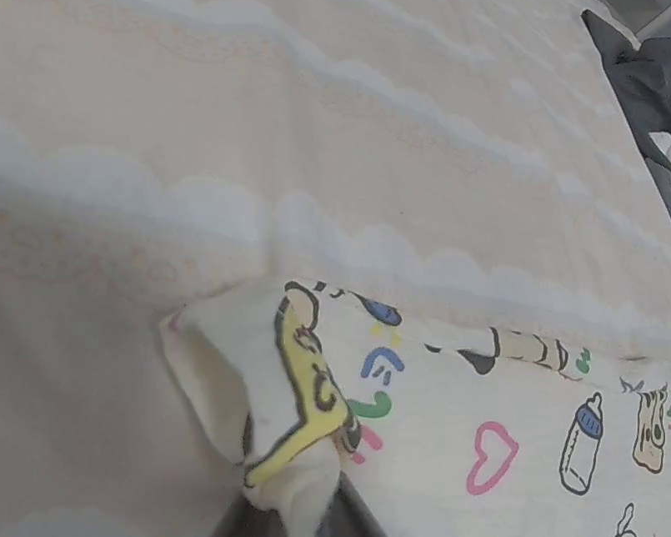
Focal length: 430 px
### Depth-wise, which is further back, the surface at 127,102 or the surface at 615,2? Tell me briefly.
The surface at 615,2.

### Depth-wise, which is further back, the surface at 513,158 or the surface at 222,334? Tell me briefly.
The surface at 513,158.

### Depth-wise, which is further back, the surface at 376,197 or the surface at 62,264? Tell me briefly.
The surface at 376,197.

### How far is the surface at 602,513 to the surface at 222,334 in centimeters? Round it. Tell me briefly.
Close to 16 centimeters.

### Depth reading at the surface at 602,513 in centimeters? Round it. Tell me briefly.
14 centimeters from the camera.

